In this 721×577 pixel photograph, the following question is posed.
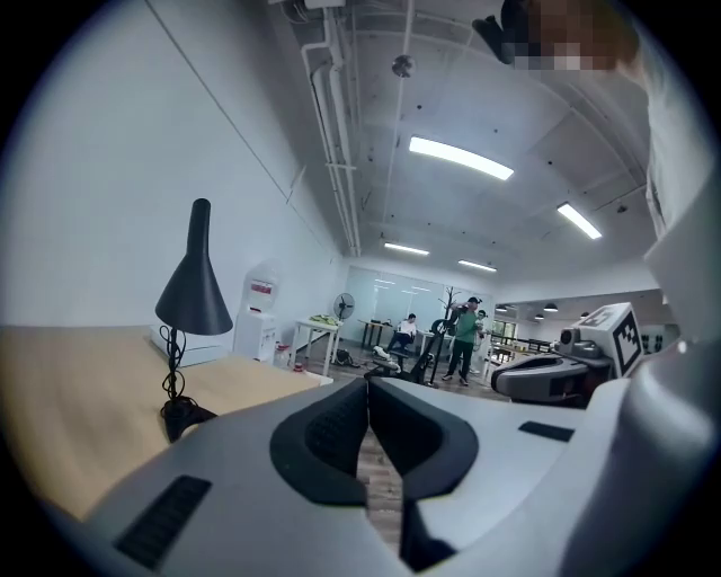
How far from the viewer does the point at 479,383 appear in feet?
9.645

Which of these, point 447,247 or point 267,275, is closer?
point 267,275

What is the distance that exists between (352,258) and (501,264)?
15.000 ft

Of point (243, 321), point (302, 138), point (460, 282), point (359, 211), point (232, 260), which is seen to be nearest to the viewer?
point (232, 260)

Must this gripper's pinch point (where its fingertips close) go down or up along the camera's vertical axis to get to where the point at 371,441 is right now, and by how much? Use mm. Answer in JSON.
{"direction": "down", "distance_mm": 1267}

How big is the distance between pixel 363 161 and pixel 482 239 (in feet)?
13.046

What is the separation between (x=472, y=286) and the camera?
4.375 m

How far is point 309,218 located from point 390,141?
1.932 meters

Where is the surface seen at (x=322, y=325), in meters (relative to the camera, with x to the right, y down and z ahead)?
(-0.575, 0.488, 2.349)

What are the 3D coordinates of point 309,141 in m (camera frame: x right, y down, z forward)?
(-0.734, -2.036, 1.810)

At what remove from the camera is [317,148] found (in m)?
2.087

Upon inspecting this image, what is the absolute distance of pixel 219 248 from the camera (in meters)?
1.025

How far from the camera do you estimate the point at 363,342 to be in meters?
4.463

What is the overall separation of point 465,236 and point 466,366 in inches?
144.05

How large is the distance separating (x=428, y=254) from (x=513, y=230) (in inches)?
95.27

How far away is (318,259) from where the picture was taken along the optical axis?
3.326m

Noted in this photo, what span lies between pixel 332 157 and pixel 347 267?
127.56 inches

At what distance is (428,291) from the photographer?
14.775ft

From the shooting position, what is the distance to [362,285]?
4.722 meters

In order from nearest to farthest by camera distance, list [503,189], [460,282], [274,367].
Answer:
[274,367] → [503,189] → [460,282]

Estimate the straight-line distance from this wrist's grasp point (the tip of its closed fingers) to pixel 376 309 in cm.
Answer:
456.1

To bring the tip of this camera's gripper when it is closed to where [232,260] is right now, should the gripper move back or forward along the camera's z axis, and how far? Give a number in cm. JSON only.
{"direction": "forward", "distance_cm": 108.4}

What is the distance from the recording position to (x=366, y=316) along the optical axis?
463.3 centimetres

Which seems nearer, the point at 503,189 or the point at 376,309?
the point at 503,189

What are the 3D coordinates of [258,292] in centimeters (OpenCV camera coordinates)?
(-95.9, 1.4, 141.3)

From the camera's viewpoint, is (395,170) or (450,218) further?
(450,218)

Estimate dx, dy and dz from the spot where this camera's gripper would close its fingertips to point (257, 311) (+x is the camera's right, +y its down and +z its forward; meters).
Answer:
(-0.993, 0.140, 1.317)
